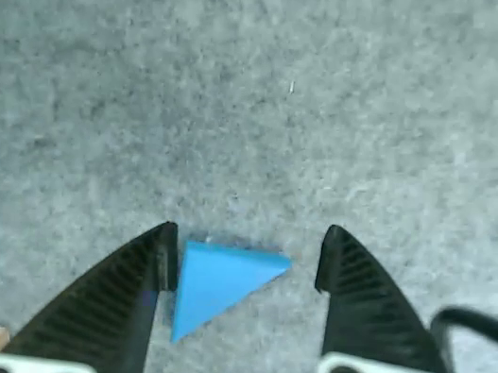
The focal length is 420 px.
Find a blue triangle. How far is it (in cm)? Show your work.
Location: (219, 280)
Edges: (193, 240), (234, 304)
Size in pixels = sqrt((234 - 193)^2 + (304 - 240)^2) = 76 px
Actual size: about 2.4 cm
Distance from the camera = focal length * actual size / size in pixels = 420 * 2.4 / 76 = 13.3 cm
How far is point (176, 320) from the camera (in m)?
0.140
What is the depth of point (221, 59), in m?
0.135
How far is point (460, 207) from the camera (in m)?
0.140
